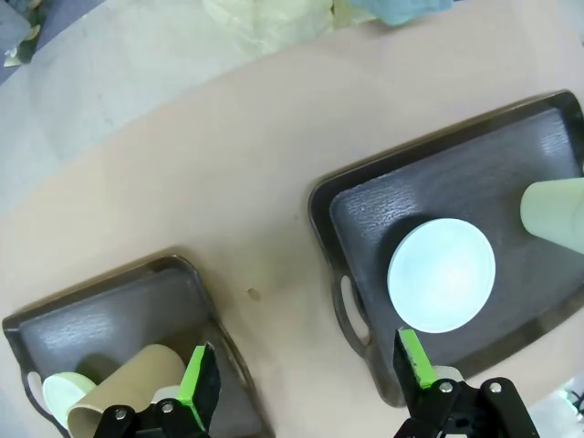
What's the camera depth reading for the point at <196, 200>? 340 millimeters.
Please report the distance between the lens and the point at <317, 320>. 364 millimeters.
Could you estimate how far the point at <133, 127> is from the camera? 324 millimeters.
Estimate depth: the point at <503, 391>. 79 millimeters.
